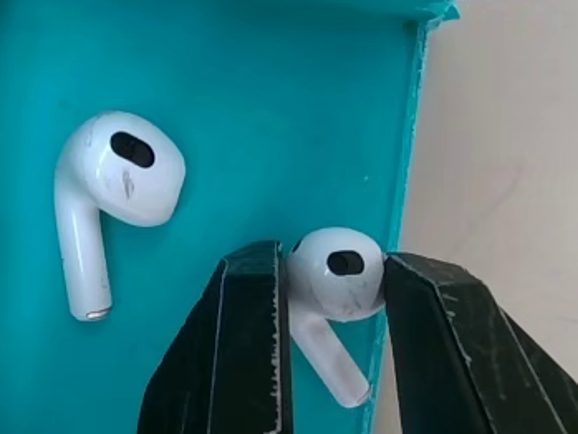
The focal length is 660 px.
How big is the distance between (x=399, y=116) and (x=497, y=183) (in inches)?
0.94

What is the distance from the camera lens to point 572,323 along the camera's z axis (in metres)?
0.13

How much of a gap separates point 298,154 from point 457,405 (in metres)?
0.06

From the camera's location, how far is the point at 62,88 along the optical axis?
103 millimetres

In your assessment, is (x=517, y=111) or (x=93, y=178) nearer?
(x=93, y=178)

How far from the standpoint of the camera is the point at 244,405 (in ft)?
0.20

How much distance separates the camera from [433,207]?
4.72 inches

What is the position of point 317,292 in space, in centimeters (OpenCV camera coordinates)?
(0.4, 1.1, 9.7)

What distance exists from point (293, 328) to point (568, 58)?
0.07 metres

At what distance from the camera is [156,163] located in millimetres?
100

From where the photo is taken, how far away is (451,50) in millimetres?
115

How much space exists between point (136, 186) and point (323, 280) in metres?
0.03

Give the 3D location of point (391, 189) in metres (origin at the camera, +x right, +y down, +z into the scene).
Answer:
(0.018, -0.005, 0.117)

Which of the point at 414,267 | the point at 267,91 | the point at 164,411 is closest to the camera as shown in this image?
the point at 164,411

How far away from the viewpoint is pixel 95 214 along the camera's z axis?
10.5cm

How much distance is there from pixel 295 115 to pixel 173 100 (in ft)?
0.07

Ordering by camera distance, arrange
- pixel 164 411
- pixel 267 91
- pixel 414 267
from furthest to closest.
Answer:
pixel 267 91
pixel 414 267
pixel 164 411

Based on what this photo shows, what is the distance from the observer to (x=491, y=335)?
0.07 m

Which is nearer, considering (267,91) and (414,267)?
(414,267)

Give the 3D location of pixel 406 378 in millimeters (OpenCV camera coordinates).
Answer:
(16, 21, 86)

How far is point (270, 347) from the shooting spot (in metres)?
0.07

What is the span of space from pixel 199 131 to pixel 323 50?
0.02 meters

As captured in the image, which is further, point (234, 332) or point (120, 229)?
point (120, 229)
